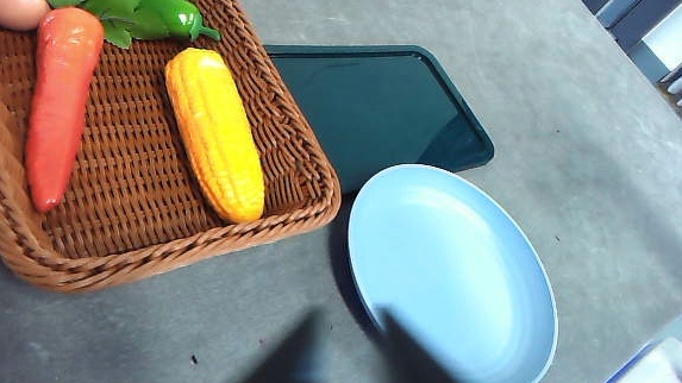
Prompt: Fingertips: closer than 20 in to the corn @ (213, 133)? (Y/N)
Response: Y

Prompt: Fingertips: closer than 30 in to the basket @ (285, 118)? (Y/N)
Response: Y

